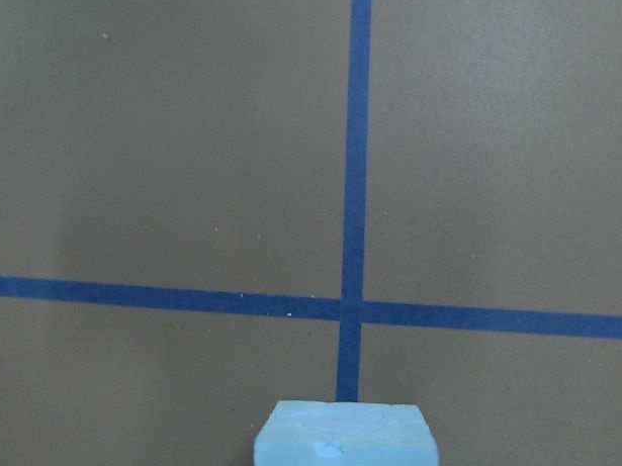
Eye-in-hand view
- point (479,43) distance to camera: 24 centimetres
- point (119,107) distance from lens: 25 centimetres
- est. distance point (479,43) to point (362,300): 14 centimetres
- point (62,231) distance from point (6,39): 12 centimetres
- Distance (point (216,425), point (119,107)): 17 centimetres
